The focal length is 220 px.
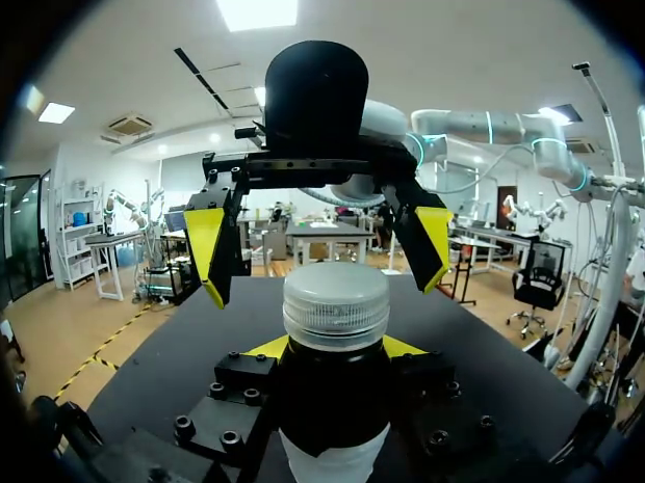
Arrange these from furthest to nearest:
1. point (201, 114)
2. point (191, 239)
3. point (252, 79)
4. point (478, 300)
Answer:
1. point (201, 114)
2. point (478, 300)
3. point (252, 79)
4. point (191, 239)

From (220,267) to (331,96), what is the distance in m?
0.119

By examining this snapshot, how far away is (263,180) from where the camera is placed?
0.143 meters

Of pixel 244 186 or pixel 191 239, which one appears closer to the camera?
pixel 191 239

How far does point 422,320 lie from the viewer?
40.5 cm

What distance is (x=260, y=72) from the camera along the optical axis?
187.4cm

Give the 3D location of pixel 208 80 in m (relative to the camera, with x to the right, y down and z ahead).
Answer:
(-1.378, -1.944, 1.848)

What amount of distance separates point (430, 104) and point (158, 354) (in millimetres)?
3456

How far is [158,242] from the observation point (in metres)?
2.172

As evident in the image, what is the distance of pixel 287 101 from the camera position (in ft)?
0.396

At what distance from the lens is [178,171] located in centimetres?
433.6

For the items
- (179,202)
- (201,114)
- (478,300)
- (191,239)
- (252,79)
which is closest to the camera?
(191,239)

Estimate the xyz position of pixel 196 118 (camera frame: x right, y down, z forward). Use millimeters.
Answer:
(-2180, -2125, 2901)

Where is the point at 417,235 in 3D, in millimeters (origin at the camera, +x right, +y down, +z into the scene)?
(48, -3, 103)

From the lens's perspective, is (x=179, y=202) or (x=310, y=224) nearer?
(x=310, y=224)

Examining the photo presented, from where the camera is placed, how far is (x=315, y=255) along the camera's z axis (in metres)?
3.341

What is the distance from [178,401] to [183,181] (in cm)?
549.1

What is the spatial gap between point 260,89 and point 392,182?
9.804 ft

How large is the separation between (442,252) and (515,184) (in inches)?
242.31

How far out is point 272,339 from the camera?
34.9 centimetres

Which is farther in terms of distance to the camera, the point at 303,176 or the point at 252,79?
the point at 252,79

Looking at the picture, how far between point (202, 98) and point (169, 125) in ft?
4.203

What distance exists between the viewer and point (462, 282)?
2.698 m
